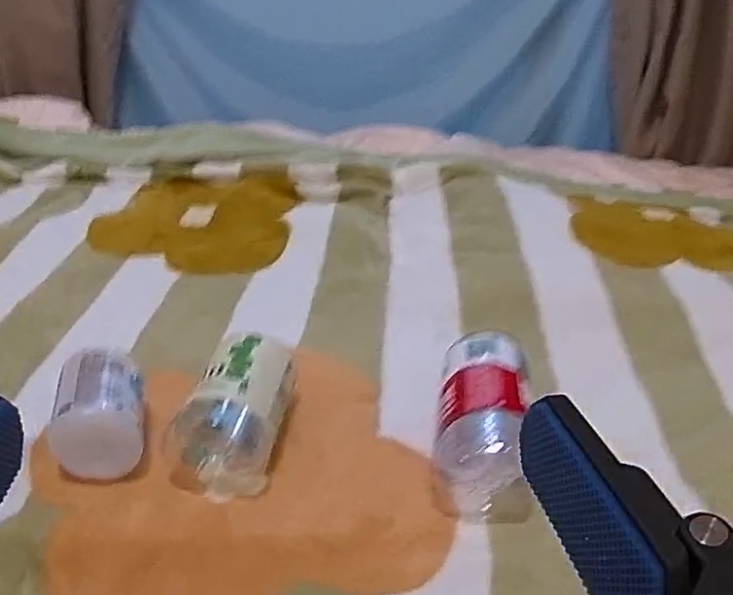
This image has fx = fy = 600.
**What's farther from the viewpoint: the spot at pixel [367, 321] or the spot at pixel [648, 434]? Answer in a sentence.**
I think the spot at pixel [367, 321].

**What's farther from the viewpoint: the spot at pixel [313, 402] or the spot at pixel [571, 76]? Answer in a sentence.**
I think the spot at pixel [571, 76].

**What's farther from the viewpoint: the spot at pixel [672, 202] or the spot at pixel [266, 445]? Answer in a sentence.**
I think the spot at pixel [672, 202].

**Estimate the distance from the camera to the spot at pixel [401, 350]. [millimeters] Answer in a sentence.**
It's roughly 509 millimetres from the lens.

